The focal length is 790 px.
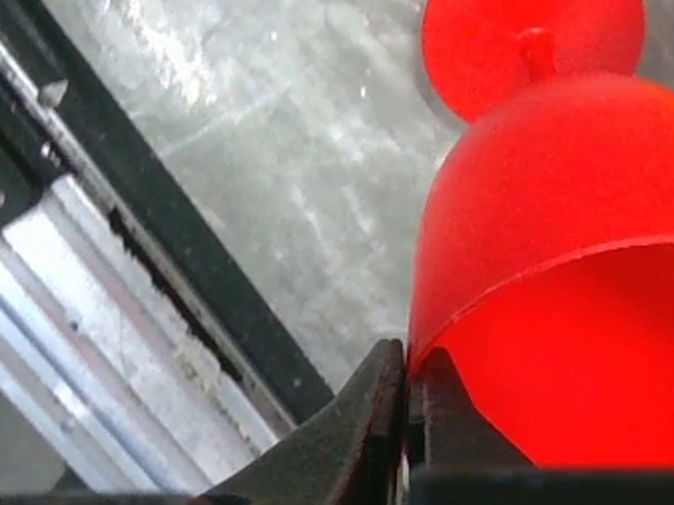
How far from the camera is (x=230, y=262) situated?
33.2cm

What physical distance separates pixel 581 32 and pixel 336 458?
0.201 m

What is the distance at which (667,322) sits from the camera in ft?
0.571

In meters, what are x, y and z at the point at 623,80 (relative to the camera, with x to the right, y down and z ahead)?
(0.058, -0.035, 0.153)

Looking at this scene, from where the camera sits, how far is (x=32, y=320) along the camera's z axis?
343mm

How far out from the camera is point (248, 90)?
298 millimetres

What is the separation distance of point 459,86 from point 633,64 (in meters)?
0.059

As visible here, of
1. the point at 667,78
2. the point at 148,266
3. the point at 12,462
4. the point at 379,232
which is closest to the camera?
the point at 667,78

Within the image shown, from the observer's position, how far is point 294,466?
0.289 ft

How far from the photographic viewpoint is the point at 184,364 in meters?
0.344

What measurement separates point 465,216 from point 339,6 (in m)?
0.165

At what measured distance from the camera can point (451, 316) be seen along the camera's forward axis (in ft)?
0.392

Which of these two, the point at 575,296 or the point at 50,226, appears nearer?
the point at 575,296

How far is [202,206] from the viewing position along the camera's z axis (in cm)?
31.7

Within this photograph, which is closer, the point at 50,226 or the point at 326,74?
the point at 326,74

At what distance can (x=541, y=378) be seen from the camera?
0.589ft

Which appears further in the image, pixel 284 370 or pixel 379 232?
pixel 284 370

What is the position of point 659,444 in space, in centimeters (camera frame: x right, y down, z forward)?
(7.0, 4.2, 16.2)

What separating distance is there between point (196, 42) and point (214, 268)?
92 millimetres

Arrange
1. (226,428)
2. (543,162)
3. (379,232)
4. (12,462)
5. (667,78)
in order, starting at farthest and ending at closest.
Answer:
(12,462), (226,428), (379,232), (667,78), (543,162)

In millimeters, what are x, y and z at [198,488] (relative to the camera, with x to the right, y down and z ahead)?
(-62, 107, 366)

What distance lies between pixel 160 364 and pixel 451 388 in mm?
248

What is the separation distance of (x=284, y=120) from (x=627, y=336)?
165 millimetres
